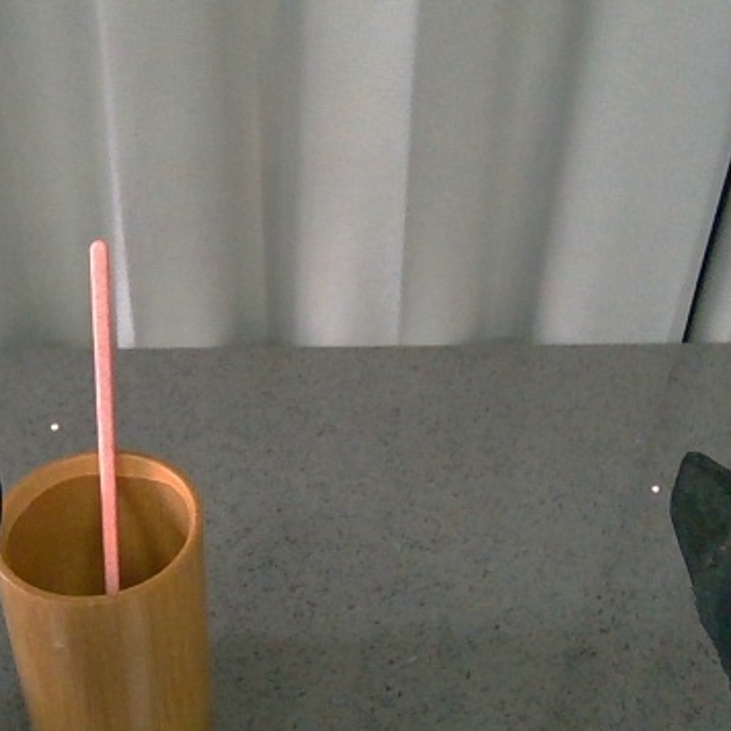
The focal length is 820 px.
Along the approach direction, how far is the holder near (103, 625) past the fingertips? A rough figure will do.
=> 11 centimeters
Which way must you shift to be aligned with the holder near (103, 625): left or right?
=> left
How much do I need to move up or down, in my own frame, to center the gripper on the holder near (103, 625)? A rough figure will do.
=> 17 centimeters down
